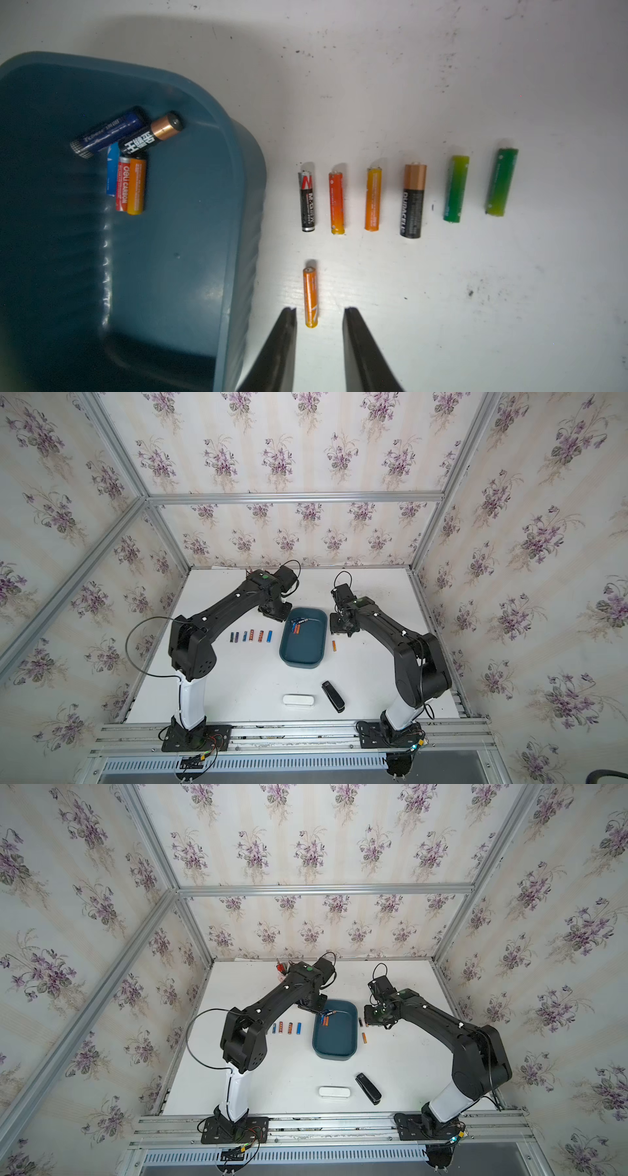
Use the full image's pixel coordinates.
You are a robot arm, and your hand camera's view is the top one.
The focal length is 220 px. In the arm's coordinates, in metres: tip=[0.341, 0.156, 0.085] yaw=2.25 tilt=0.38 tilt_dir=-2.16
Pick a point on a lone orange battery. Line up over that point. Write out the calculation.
Lone orange battery: at (310, 296)
Spot straight below the gripper: (326, 253)
Offset right in the picture ≈ -0.010 m
Offset up in the picture ≈ -0.029 m
Picture right, in the arm's axes = (cos(yaw), sin(yaw)) = (cos(2.25), sin(2.25)) = (-0.628, 0.778)
Picture up, in the arm's axes = (-sin(yaw), cos(yaw)) = (-0.778, -0.628)
Move = offset right × picture right + offset up × picture up = -0.010 × (-0.628, 0.778) + (-0.029) × (-0.778, -0.628) = (0.029, 0.010) m
Goal = tip + move = (0.341, 0.156) + (0.029, 0.010) = (0.370, 0.166) m
Length of the move = √(0.029² + 0.010²) = 0.031 m
Lined up before moving (within 0.02 m)? 0.031 ≥ 0.02, so no
